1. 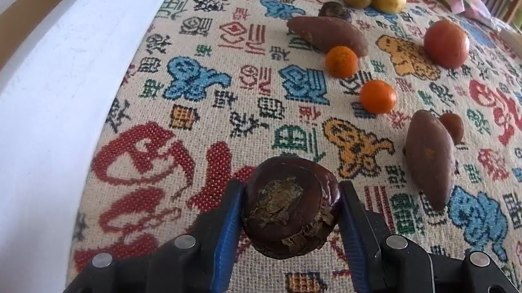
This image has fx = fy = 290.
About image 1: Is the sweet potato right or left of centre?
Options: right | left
right
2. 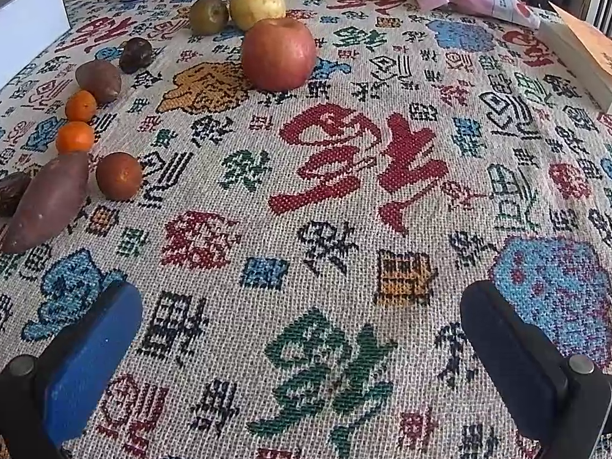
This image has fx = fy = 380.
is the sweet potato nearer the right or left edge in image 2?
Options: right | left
left
